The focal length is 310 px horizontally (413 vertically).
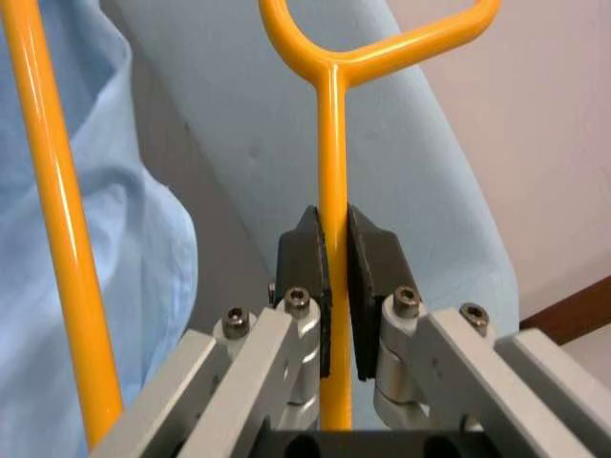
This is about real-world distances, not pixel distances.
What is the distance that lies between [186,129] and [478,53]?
0.552 metres

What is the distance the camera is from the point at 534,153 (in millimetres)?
564

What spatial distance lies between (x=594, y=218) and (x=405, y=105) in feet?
1.308

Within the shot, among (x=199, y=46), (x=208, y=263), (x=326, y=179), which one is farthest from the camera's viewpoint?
(x=199, y=46)

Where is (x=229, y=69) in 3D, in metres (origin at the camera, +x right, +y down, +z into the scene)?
(-0.132, -0.218, 0.554)

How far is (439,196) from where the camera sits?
502mm

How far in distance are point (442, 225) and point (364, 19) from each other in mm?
280

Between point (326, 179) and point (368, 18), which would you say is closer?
point (326, 179)

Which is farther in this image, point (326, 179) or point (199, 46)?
point (199, 46)

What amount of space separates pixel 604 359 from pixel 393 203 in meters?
0.519

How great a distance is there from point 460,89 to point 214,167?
484mm

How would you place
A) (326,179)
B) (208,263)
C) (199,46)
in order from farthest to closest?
(199,46) → (208,263) → (326,179)

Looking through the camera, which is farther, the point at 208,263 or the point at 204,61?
the point at 204,61

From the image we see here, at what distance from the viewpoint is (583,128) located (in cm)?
53.3

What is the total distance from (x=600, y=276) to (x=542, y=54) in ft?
1.081

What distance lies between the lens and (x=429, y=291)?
1.723 feet

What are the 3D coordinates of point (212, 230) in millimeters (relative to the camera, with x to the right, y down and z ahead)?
(-141, 0, 481)

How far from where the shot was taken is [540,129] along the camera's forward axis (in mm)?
554

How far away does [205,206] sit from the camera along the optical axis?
0.504m

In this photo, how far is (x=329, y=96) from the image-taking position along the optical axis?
4.78 inches

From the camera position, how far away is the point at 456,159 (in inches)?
19.93

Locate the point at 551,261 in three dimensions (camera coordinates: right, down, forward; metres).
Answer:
(0.485, 0.046, 0.592)

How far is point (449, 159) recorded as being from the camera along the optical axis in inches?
19.67
